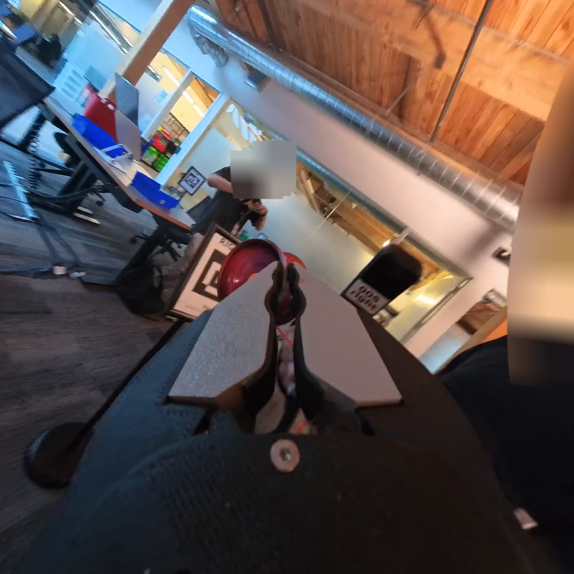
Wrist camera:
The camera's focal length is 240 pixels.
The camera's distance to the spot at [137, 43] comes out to 3.0 m.
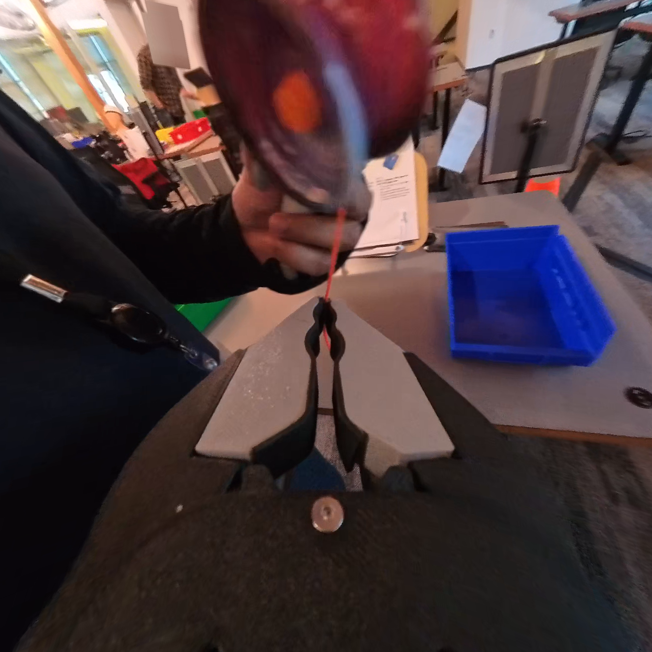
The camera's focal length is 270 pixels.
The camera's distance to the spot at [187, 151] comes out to 2.6 m.
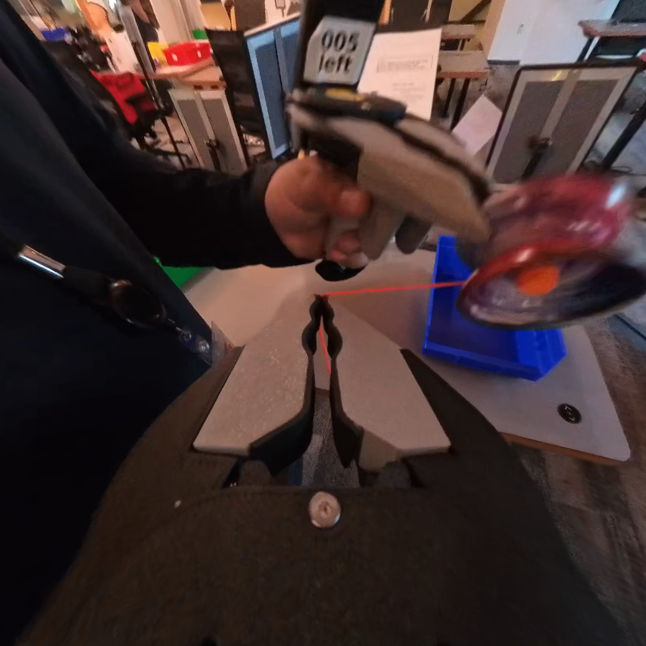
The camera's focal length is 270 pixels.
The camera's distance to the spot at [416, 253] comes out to 0.8 m.
